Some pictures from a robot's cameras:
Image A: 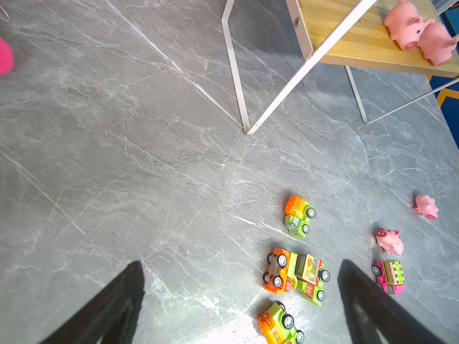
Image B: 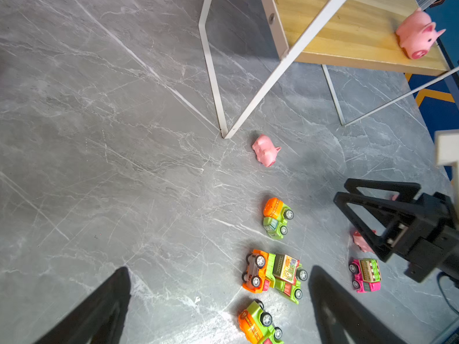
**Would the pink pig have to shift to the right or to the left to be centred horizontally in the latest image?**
left

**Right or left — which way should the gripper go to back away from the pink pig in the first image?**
left

